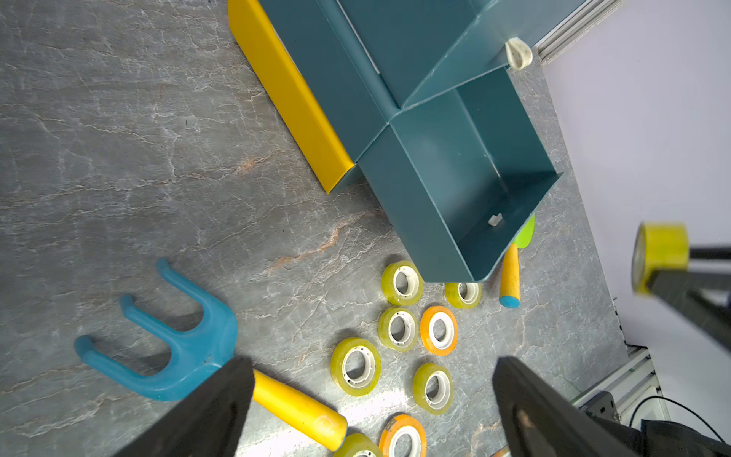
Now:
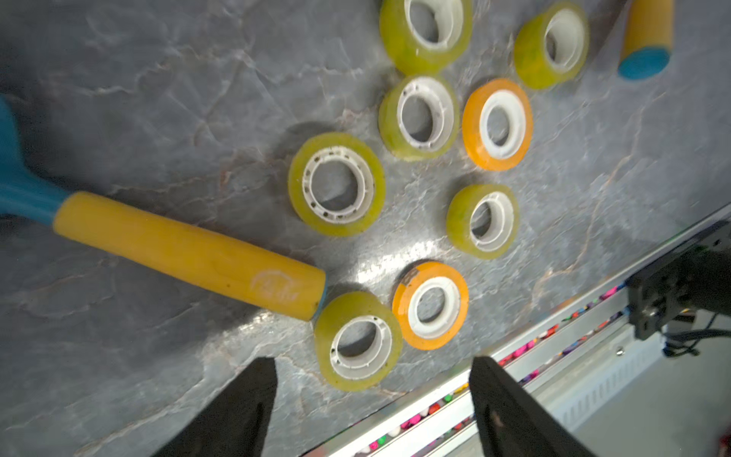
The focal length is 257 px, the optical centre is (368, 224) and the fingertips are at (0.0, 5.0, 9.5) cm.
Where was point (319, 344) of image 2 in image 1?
out of view
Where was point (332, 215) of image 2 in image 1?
[352, 382]
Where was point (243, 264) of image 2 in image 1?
[312, 411]
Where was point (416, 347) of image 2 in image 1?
out of view
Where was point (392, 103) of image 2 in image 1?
[386, 322]
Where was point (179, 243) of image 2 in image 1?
[285, 397]
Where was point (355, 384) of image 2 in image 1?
out of view
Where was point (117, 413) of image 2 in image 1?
out of view
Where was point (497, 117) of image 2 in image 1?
[439, 323]
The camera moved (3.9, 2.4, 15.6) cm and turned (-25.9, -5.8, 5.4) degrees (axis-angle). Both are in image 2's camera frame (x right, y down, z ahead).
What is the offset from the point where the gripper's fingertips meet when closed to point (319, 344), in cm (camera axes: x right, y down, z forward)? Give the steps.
In image 1: out of view, so can't triangulate
Depth by eye ~ 14.1 cm
Right of the camera ~ -2.7 cm
Down from the camera ~ 6.2 cm
From the fingertips = (right, down, depth) - fingertips = (-2.7, 6.2, 14.1) - (0.0, 5.0, 9.5) = (-2.7, 1.2, 4.6) cm
Would closing now pinch that exact spot? no
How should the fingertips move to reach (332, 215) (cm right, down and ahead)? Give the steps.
In image 1: (352, 382)
Lens distortion: small
With the camera's turn undone = (352, 382) rotated by (25.9, 5.8, -5.4) degrees = (387, 249)
Parallax in x = 387 - 332 = 55 px
Pixels from centre = 387 - 368 = 19 px
Depth = (focal length * move right - pixels from centre * move ahead) / parallax = (257 * 3.9 - 19 * 15.6) / 55 = (1002.3 - 296.4) / 55 = 705.9 / 55 = 12.8 cm
Right of the camera = (x - centre x) * depth / focal length = (332 - 368) * 12.8 / 257 = -1.8 cm
Down from the camera = (y - centre y) * depth / focal length = (215 - 224) * 12.8 / 257 = -0.4 cm
From the fingertips = (right, down, depth) - fingertips = (-1.8, -0.4, 12.8) - (0.0, 5.0, 9.5) = (-1.8, -5.4, 3.3) cm
Would closing now pinch that exact spot? no
